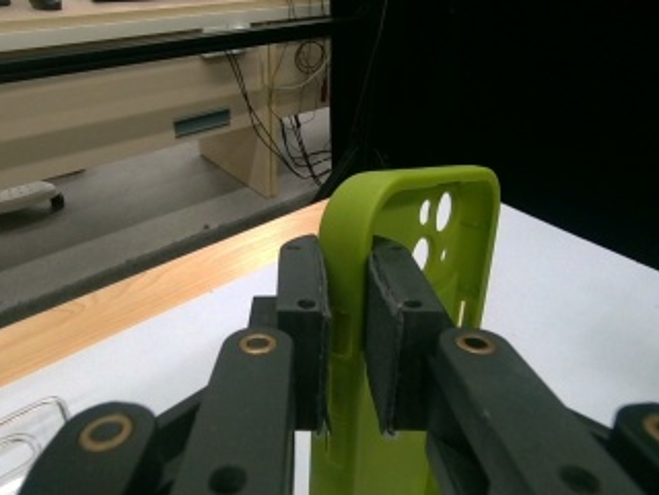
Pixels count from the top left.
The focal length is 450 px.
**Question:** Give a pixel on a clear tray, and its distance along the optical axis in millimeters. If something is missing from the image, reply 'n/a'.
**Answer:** n/a

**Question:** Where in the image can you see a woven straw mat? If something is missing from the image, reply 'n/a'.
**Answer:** n/a

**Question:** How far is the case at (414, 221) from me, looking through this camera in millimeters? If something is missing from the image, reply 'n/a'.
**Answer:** 140

